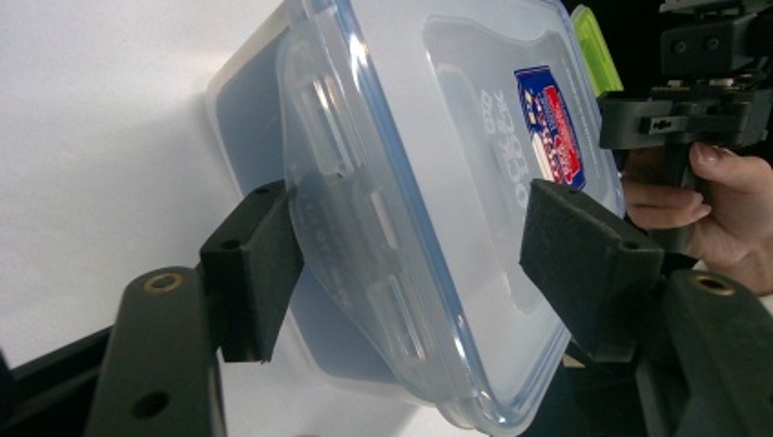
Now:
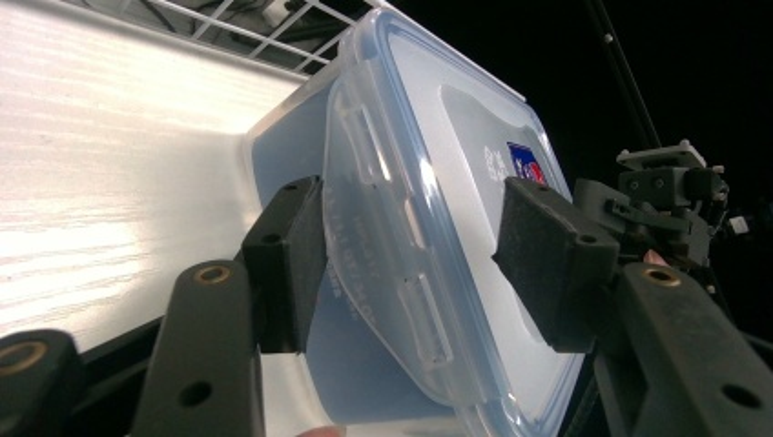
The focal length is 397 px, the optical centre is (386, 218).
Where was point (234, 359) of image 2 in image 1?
on the gripper
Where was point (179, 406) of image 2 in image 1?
on the gripper
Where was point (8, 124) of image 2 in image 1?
out of view
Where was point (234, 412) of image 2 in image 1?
on the gripper
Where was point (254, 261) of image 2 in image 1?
on the gripper
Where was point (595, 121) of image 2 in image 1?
out of view
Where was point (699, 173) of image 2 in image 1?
moved
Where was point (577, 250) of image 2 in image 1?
on the gripper
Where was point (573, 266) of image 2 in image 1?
on the gripper
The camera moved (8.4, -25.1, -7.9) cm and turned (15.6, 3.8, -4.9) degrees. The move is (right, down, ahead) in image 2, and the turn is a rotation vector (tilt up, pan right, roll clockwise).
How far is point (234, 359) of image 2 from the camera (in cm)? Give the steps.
Match in image 1: it moves with the camera, so can't triangulate
Depth by eye ≈ 5.5 cm
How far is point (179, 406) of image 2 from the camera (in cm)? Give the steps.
Match in image 1: it moves with the camera, so can't triangulate
Depth by eye ≈ 4.9 cm
